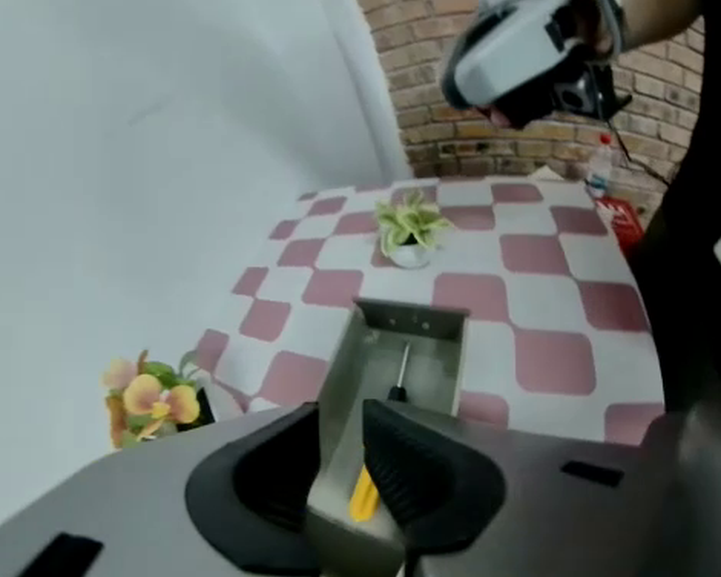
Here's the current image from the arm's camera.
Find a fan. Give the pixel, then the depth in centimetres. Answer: I don't see any fan in this image.
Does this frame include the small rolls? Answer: No.
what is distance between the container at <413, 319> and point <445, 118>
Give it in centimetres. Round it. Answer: Approx. 68 centimetres.
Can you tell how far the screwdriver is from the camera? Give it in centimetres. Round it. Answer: Approx. 14 centimetres.
